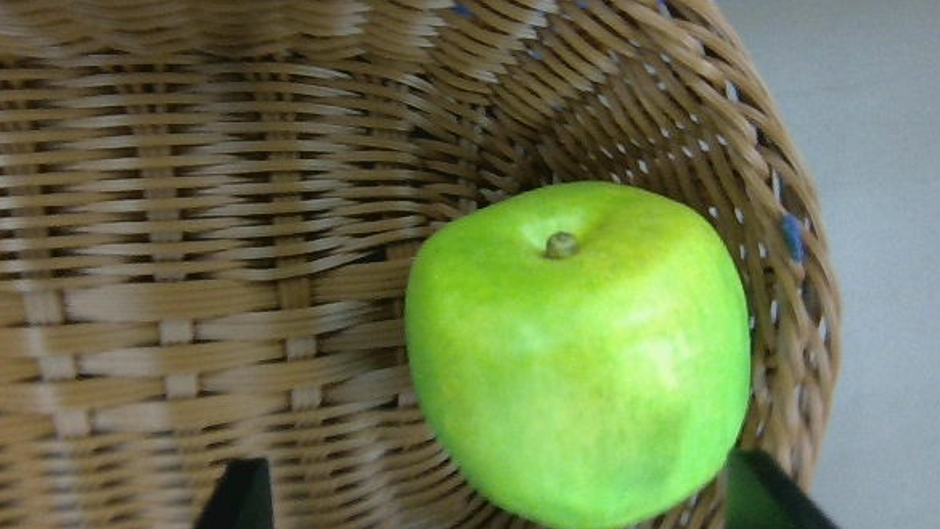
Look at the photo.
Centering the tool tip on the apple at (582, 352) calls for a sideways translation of 1.7 cm right.
